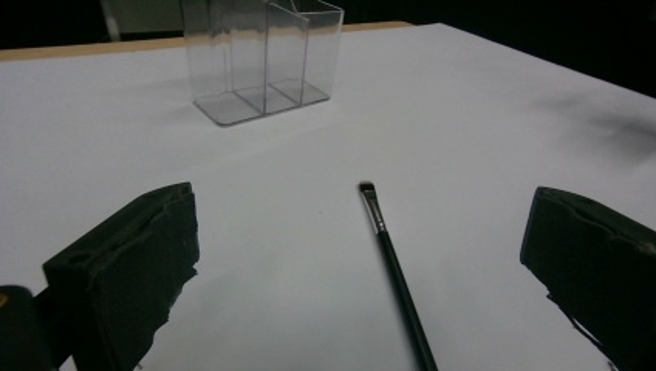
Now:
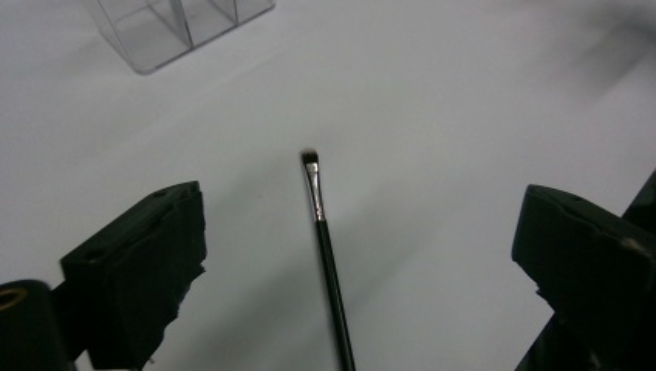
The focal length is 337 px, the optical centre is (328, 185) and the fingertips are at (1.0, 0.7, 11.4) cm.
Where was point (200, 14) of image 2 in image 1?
[271, 98]
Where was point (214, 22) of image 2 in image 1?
[281, 103]
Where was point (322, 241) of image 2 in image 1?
[386, 248]
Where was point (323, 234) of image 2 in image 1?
[387, 241]
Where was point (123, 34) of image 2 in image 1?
[209, 104]
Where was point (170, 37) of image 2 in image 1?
[247, 108]
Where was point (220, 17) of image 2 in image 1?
[287, 101]
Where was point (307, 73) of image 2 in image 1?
[359, 136]
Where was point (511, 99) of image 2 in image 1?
[546, 164]
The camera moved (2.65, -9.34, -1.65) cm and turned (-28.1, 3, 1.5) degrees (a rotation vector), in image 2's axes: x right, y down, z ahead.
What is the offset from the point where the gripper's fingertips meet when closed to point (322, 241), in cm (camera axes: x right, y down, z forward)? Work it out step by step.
Match in image 1: (386, 248)
Lens distortion: small
Without the rotation = (386, 248) rotated by (28.1, -3, -1.5) degrees = (369, 77)
Shift in y = 77 - 241 = -164 px
Pixels from centre = 77 - 185 = -108 px
Depth = (focal length * move down - pixels from centre * move ahead) / shift = (337 * (-9.34) - (-108) * (-1.65)) / (-164) = (-3147.58 - 178.2) / (-164) = -3325.78 / (-164) = 20.3 cm
Right of the camera = (x - centre x) * depth / focal length = (322 - 328) * 20.3 / 337 = -0.4 cm
Down from the camera = (y - centre y) * depth / focal length = (241 - 185) * 20.3 / 337 = 3.4 cm
From the fingertips = (right, down, depth) - fingertips = (-0.4, 3.4, 20.3) - (1.0, 0.7, 11.4) = (-1.4, 2.7, 8.9) cm
Is that point where the fingertips would close? no
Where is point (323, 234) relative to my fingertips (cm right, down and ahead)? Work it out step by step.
Match in image 1: (387, 241)
Lens distortion: small
Without the rotation = (387, 241) rotated by (28.1, -3, -1.5) degrees = (370, 70)
Shift in y = 70 - 234 = -164 px
Pixels from centre = 70 - 185 = -115 px
Depth = (focal length * move down - pixels from centre * move ahead) / shift = (337 * (-9.34) - (-115) * (-1.65)) / (-164) = (-3147.58 - 189.75) / (-164) = -3337.33 / (-164) = 20.3 cm
Right of the camera = (x - centre x) * depth / focal length = (323 - 328) * 20.3 / 337 = -0.3 cm
Down from the camera = (y - centre y) * depth / focal length = (234 - 185) * 20.3 / 337 = 3.0 cm
From the fingertips = (right, down, depth) - fingertips = (-0.3, 3.0, 20.3) - (1.0, 0.7, 11.4) = (-1.3, 2.3, 8.9) cm
Is that point where the fingertips would close? no
